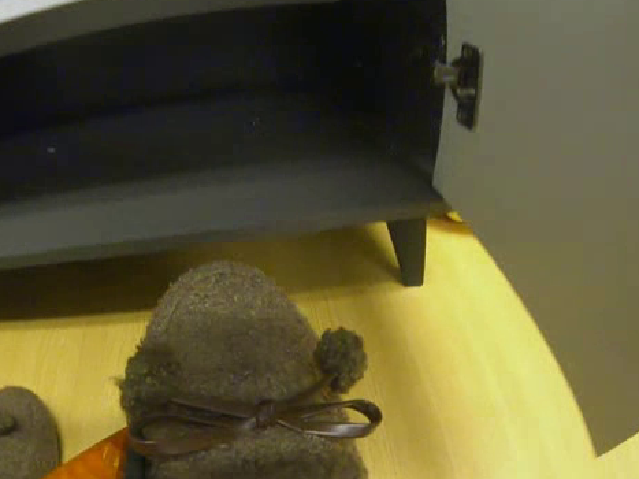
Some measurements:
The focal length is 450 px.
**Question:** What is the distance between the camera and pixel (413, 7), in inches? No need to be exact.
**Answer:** around 11in

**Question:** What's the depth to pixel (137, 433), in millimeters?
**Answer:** around 109mm

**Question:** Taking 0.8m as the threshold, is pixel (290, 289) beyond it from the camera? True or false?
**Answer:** false

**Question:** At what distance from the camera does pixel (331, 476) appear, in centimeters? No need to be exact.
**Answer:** around 11cm

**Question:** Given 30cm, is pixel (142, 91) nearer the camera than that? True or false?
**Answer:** false

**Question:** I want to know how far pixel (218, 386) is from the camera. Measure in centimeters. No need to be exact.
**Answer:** around 13cm

